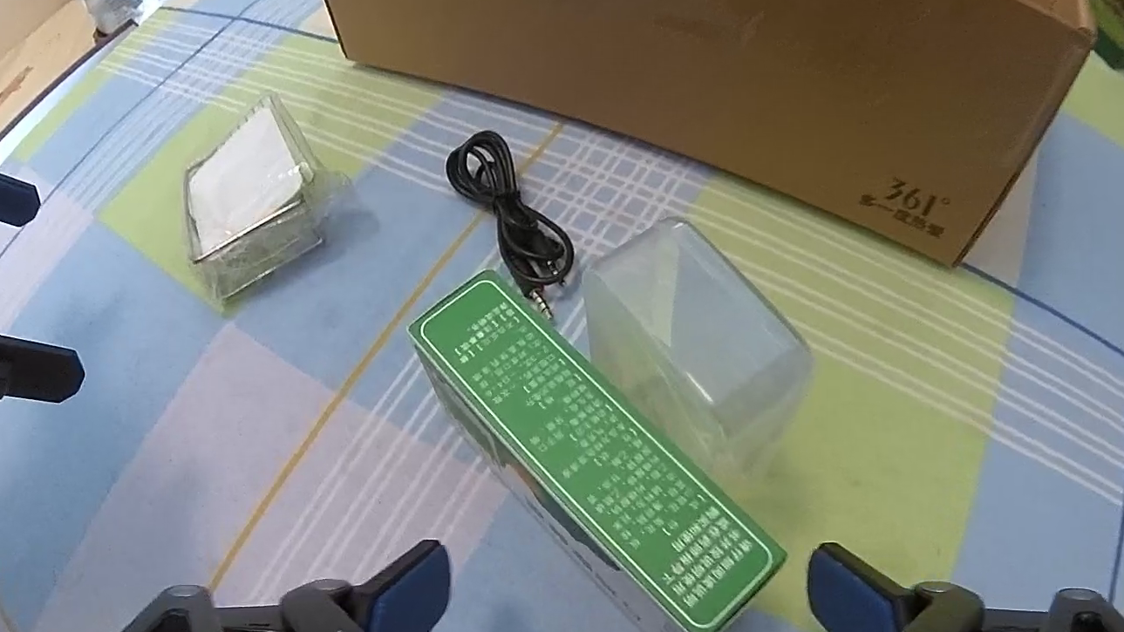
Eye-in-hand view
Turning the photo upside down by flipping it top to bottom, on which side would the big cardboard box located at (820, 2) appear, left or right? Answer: Right.
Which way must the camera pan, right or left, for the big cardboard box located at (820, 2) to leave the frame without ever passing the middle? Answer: Left.
